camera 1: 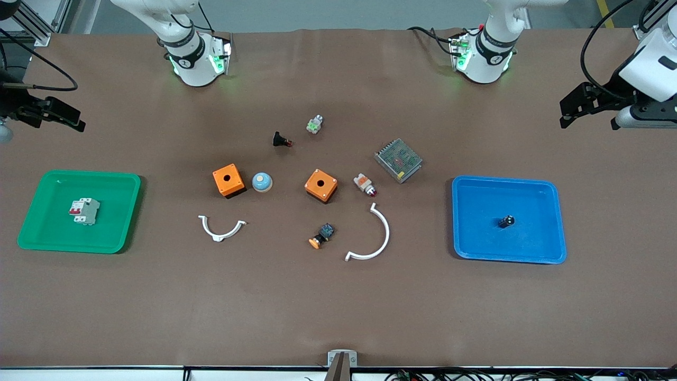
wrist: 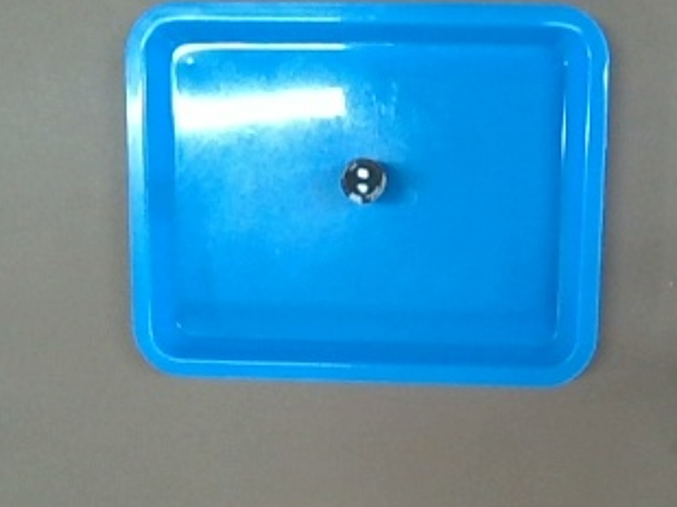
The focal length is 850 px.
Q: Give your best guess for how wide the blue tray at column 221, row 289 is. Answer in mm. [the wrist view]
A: 335 millimetres
